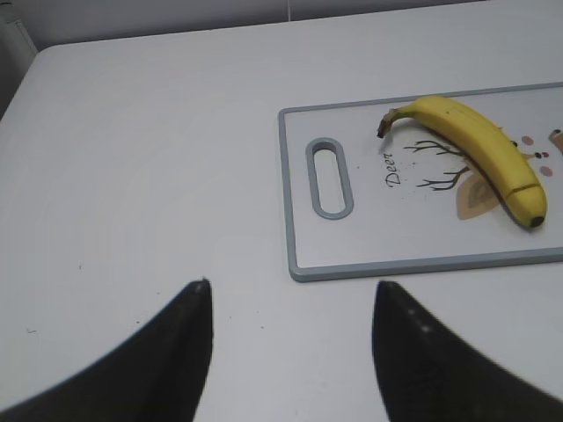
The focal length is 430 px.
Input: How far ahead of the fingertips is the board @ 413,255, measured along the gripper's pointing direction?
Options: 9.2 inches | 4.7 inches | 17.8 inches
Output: 9.2 inches
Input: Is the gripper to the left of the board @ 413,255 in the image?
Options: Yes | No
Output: Yes
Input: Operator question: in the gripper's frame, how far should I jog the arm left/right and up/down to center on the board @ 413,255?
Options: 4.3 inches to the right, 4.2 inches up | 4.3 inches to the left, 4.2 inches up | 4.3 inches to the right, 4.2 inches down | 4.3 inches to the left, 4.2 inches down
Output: 4.3 inches to the right, 4.2 inches down
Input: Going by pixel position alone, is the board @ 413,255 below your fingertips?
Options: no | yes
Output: no
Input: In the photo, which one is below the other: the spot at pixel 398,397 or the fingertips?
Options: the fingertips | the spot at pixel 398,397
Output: the spot at pixel 398,397
